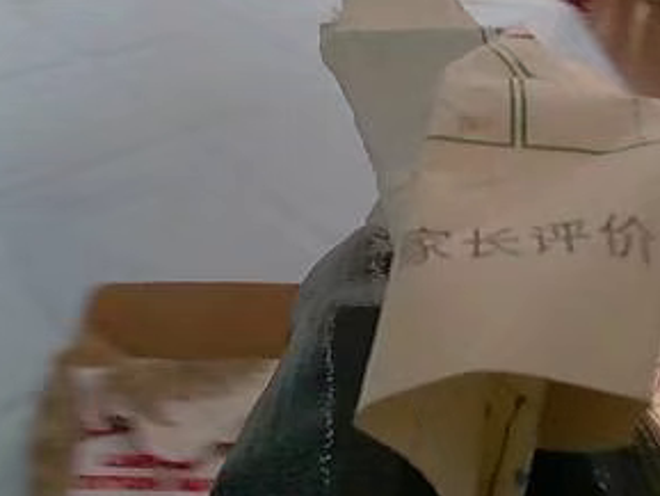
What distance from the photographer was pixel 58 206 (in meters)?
0.37

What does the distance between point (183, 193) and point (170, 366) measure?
13.8 cm

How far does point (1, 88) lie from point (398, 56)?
42.0 cm

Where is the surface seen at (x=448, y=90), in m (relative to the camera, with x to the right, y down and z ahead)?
(0.010, -0.013, 0.074)

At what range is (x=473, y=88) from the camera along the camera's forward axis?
7.3cm

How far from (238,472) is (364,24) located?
0.05 m

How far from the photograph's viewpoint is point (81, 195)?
375 mm

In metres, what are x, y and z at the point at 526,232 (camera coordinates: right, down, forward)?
(0.013, -0.001, 0.063)

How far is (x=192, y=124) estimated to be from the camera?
0.45 m

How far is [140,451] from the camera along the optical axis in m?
0.23

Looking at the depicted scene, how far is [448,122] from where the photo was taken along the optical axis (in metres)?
0.07

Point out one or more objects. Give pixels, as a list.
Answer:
- crumpled paper (519,220)

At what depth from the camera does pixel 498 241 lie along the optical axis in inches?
2.49

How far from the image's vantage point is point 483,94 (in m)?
0.07
